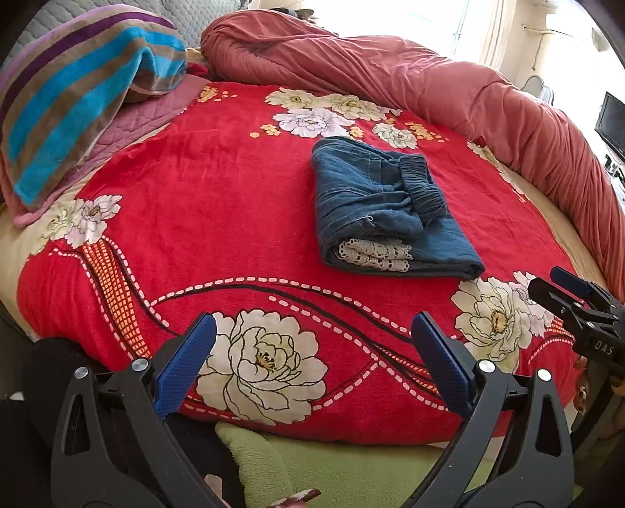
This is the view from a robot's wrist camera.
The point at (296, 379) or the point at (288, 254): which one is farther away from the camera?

the point at (288, 254)

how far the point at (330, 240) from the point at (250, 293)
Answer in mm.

74 millimetres

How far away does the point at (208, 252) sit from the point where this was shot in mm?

200 millimetres

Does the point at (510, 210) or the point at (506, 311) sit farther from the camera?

the point at (510, 210)

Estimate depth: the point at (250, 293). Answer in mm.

181 millimetres

